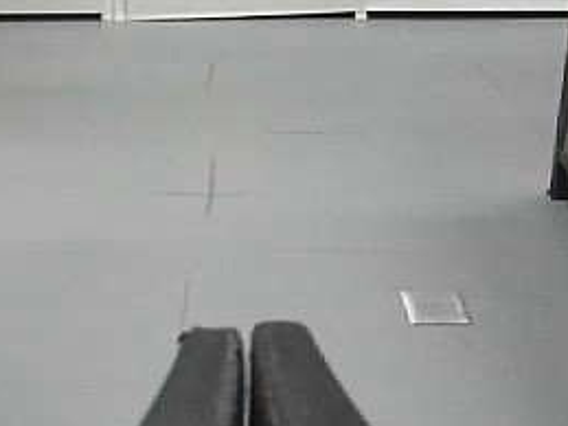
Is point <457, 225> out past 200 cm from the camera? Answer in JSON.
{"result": true}
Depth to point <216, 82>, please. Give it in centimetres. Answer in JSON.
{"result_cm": 335.0}
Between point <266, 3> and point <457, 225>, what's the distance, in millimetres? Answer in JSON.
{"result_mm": 1823}
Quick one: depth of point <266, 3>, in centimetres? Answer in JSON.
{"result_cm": 401.5}
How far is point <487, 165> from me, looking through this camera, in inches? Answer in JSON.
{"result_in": 108.8}
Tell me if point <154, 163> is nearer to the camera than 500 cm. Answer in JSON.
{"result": true}
